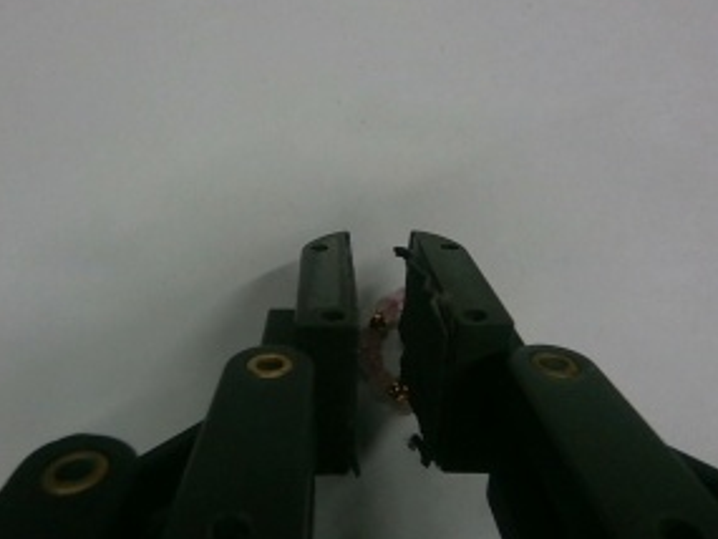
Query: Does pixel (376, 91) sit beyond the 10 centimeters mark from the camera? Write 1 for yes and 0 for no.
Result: 1
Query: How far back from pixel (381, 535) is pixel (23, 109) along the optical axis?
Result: Depth difference is 3.3 centimeters.
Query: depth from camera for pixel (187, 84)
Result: About 14.1 centimeters from the camera.
